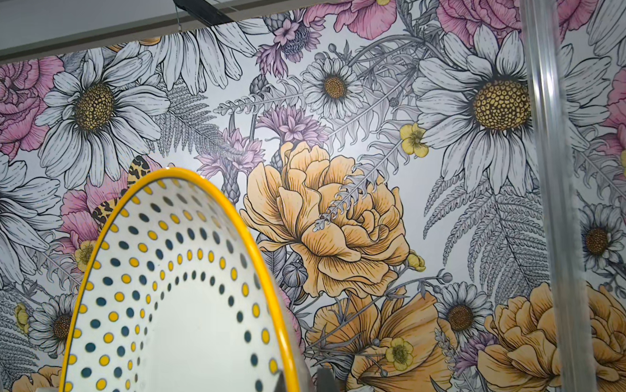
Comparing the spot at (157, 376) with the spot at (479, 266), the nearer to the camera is the spot at (157, 376).
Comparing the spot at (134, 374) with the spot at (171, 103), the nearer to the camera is the spot at (134, 374).
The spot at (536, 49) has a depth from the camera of 58.8 cm.
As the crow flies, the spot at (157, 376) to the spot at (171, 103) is 56.0 cm.
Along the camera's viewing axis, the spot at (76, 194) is 59.8 cm out.
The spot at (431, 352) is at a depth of 60.3 cm.
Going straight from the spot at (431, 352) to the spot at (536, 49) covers 59.3 cm.
